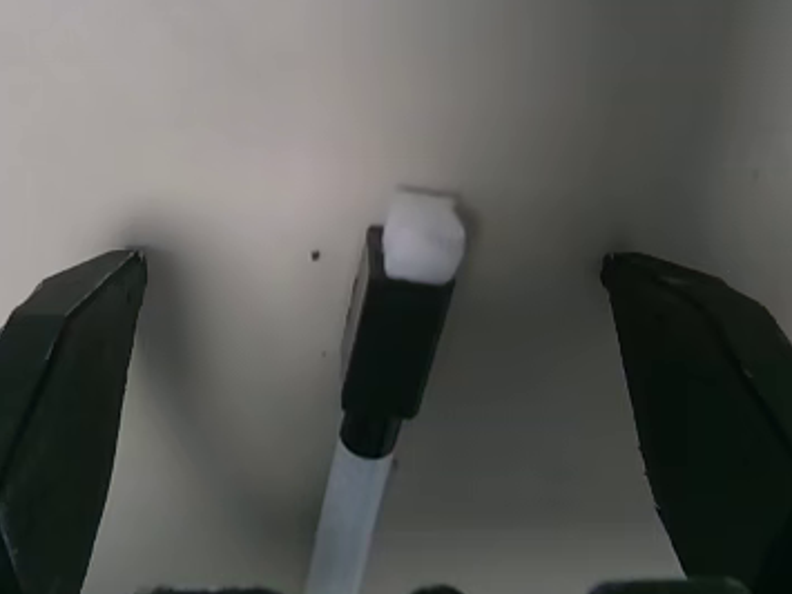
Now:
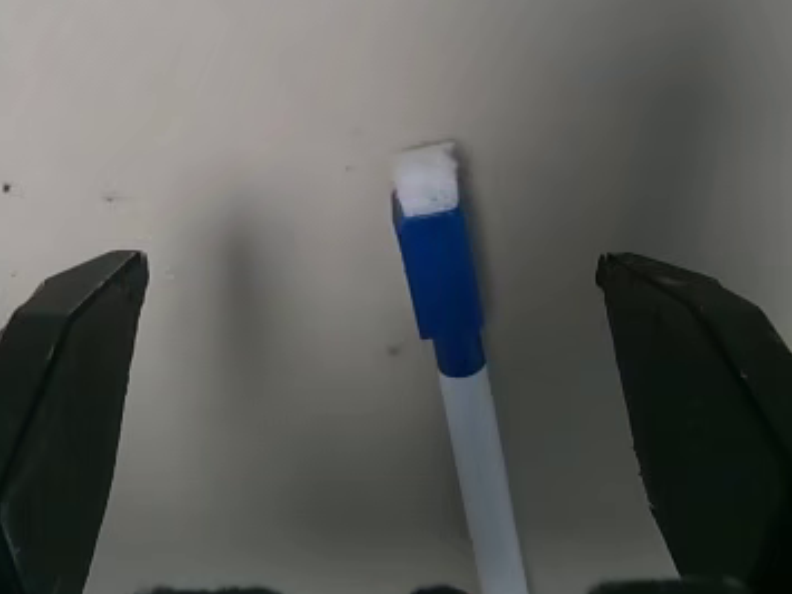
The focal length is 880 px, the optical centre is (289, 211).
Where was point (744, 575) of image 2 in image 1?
on the gripper
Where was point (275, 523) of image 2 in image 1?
[562, 577]
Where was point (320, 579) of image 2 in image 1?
out of view
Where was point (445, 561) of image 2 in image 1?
hidden
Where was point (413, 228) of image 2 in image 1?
moved
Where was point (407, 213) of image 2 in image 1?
moved
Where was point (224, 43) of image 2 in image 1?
out of view
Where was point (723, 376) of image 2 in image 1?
on the gripper
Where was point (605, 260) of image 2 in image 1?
on the gripper
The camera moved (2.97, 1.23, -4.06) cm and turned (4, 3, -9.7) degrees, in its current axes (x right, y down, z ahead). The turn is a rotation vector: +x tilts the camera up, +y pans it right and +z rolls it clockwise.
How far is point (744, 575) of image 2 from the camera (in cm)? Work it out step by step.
Match in image 1: it moves with the camera, so can't triangulate
Estimated depth ≈ 8.3 cm
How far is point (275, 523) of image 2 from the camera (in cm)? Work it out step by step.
Match in image 1: (562, 577)
Lens distortion: small
Corrected for the turn = (562, 577) rotated by (-4, -3, 9.7) degrees = (449, 684)
Disparity in x = 449 - 275 = 174 px
Pixels from centre = 449 - 289 = 160 px
Depth = (focal length · move right - pixels from centre · move ahead) / disparity = (880 · 2.97 - 160 · (-4.06)) / 174 = (2613.6 - (-649.6)) / 174 = 3263.2 / 174 = 18.8 cm
